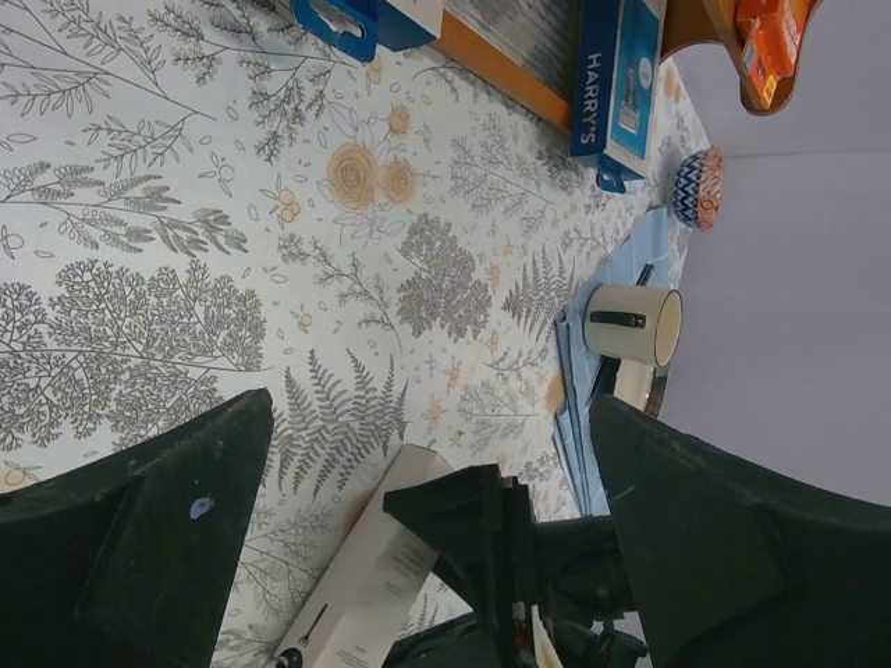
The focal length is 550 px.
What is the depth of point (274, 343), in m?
0.313
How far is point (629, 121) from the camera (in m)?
0.495
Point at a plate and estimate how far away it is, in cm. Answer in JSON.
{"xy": [635, 376], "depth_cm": 77.9}
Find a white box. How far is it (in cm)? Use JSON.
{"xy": [351, 619], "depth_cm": 35.3}
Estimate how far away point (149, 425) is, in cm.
26.5
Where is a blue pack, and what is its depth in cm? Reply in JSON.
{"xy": [614, 100], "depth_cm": 46.2}
